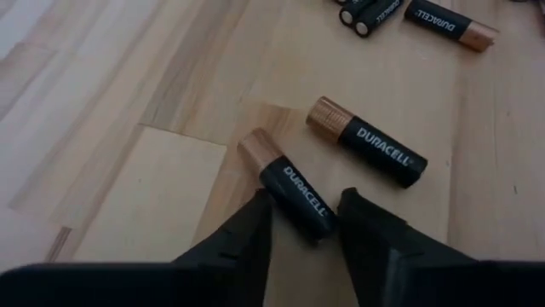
Tell me how far it is between the worktop located at (129, 102) and the batteries located at (289, 185). -> 3.3 inches
Tell me: the point at (351, 84) or the batteries located at (289, 185), which is nearer the camera? -> the batteries located at (289, 185)
Pick the farther one: the point at (227, 29) or the point at (153, 160). -> the point at (227, 29)
